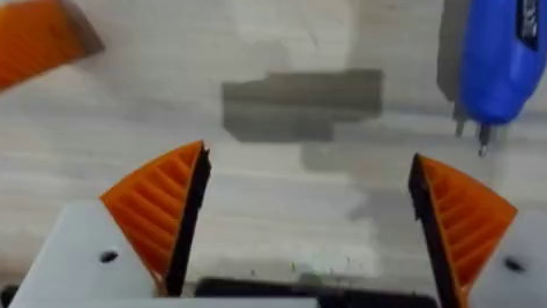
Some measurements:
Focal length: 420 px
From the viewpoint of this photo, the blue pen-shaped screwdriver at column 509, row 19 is 0.215 m away.
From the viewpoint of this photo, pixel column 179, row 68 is 0.289 m away.
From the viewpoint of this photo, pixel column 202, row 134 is 0.309 m away.
